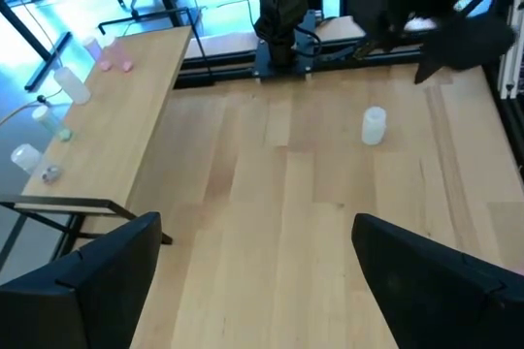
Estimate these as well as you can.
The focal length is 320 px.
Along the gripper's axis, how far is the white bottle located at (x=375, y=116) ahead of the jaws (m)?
0.391

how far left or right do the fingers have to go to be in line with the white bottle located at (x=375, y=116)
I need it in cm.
right: 21.6

